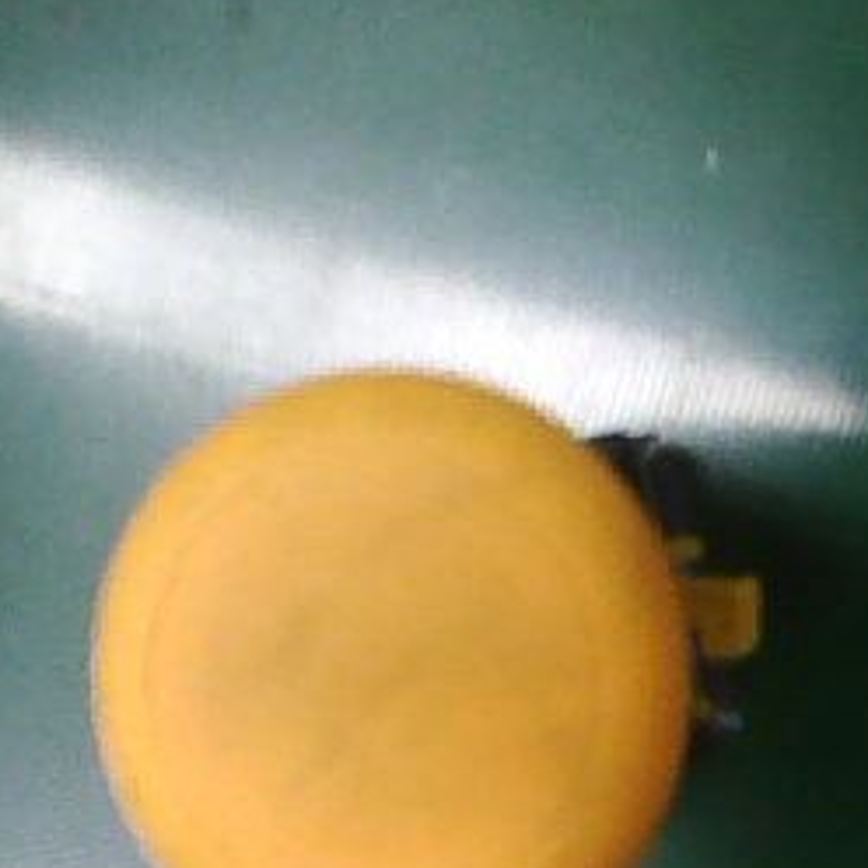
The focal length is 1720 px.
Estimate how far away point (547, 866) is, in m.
0.095
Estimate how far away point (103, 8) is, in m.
0.183
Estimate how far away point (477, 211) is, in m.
0.179
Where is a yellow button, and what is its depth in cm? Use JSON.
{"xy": [393, 645], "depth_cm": 9.5}
